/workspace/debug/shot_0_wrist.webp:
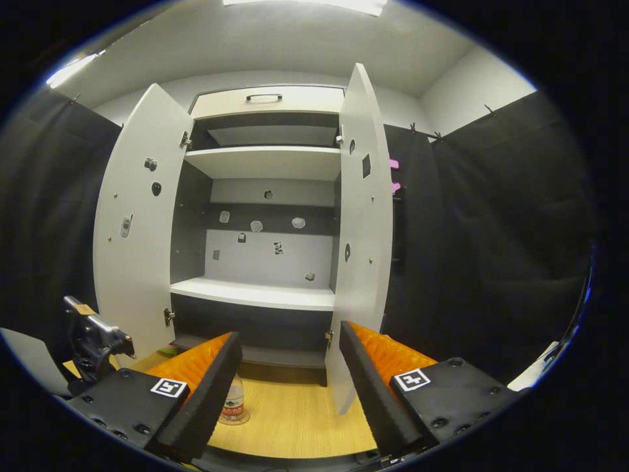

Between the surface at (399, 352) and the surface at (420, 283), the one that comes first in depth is the surface at (399, 352).
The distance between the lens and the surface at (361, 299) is 32.0 centimetres.
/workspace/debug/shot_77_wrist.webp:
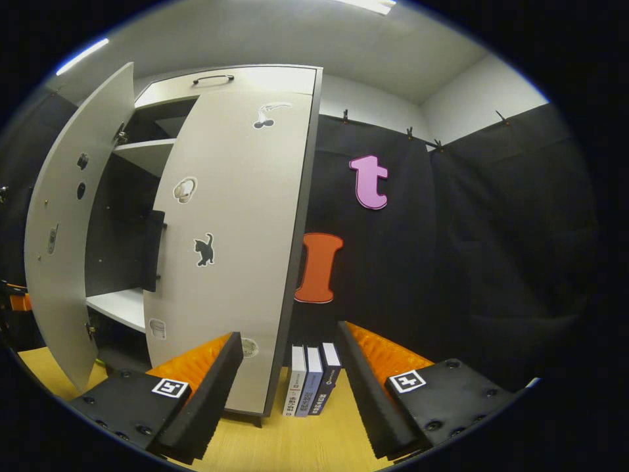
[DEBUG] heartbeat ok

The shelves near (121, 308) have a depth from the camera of 31.6 centimetres.
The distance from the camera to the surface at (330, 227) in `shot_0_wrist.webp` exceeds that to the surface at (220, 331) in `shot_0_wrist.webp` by 23.2 centimetres.
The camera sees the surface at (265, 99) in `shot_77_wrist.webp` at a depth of 33.1 centimetres.
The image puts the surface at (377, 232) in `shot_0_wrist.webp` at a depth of 28.6 centimetres.
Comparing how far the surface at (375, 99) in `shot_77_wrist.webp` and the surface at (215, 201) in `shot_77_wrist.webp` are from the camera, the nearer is the surface at (215, 201) in `shot_77_wrist.webp`.
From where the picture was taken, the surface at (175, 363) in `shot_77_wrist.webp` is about 7.4 centimetres away.
